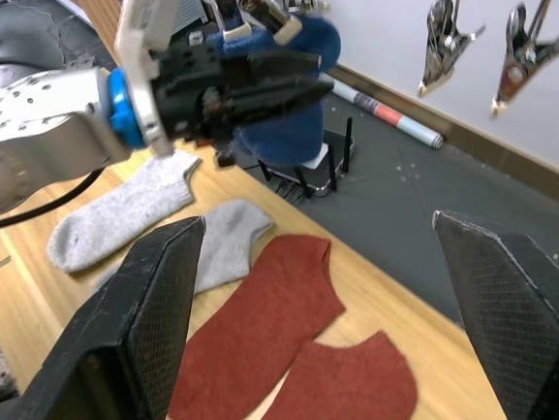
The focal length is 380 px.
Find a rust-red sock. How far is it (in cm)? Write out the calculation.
Location: (241, 352)
Endpoints: (224, 305), (290, 365)
Size in pixels = √((290 − 224)² + (365 − 305)²) = 89 px
True size ≈ 7.8 cm
Distance from the camera = focal length × true size ÷ size in pixels = 380 × 7.8 ÷ 89 = 33.3 cm
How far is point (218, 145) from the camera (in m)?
0.268
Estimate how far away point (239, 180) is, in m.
0.426
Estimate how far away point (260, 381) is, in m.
0.298
